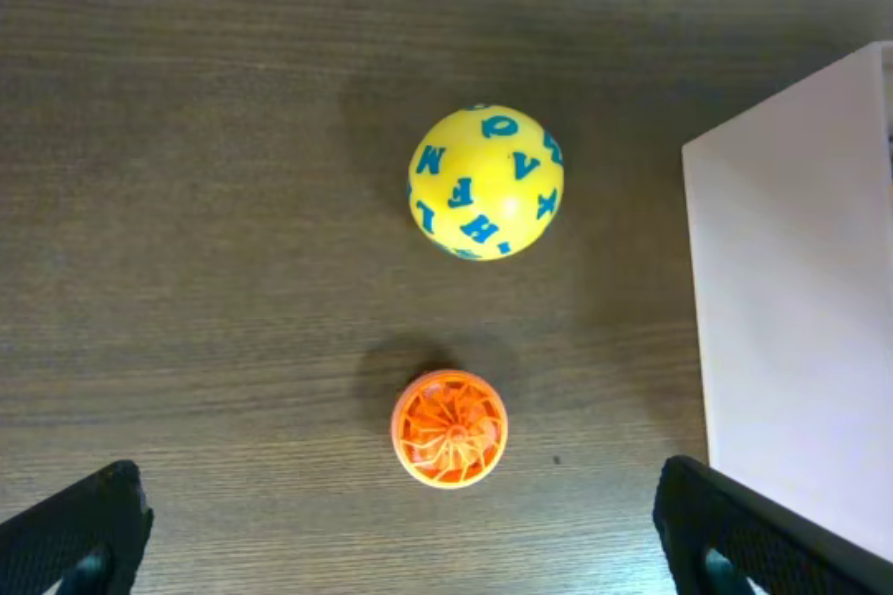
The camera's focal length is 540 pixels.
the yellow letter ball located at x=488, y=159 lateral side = right
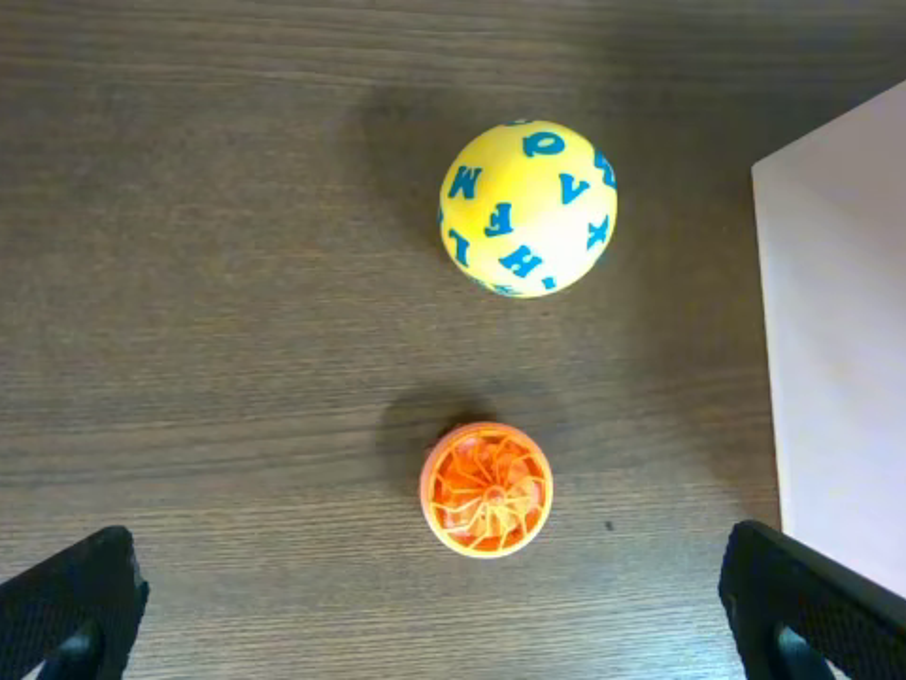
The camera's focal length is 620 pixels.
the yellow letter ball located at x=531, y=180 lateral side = right
